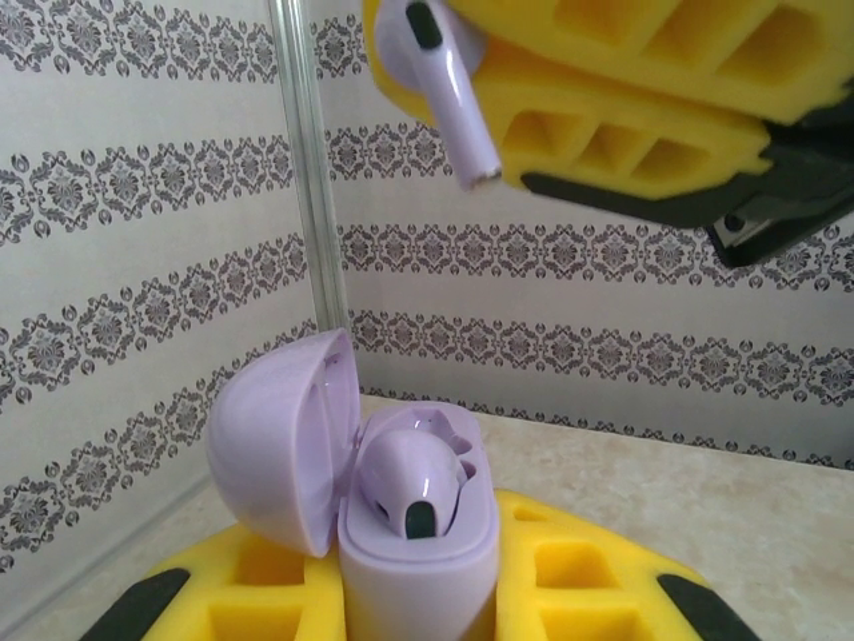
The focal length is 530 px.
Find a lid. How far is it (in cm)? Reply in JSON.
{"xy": [283, 423], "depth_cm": 6.0}
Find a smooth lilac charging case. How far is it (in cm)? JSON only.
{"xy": [298, 470], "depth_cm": 5.8}
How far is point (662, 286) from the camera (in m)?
0.613
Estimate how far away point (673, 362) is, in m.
0.637
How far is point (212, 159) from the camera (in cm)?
61.6
